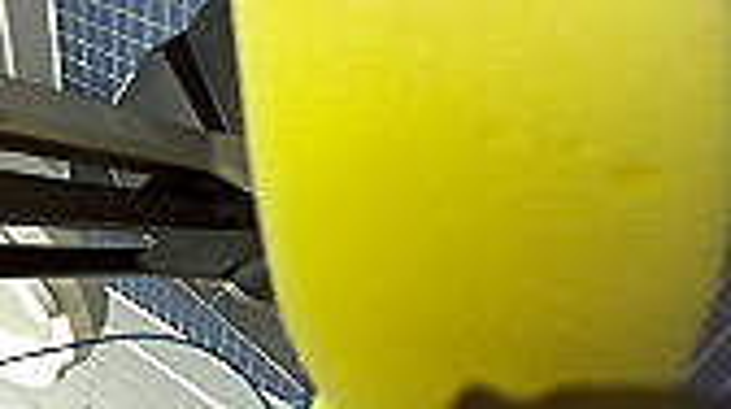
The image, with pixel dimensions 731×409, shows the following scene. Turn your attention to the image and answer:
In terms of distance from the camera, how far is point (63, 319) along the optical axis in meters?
0.539

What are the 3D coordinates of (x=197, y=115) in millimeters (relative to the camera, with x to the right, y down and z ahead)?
(-210, -124, 507)

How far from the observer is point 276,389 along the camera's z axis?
3.295 ft

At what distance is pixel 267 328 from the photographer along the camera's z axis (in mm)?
532

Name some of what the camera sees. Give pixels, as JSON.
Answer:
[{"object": "sponge", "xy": [480, 197]}]

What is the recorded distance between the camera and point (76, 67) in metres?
0.897

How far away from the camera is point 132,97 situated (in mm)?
548

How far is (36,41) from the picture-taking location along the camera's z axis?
797 mm

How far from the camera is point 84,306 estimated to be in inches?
22.02

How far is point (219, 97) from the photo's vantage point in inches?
20.90
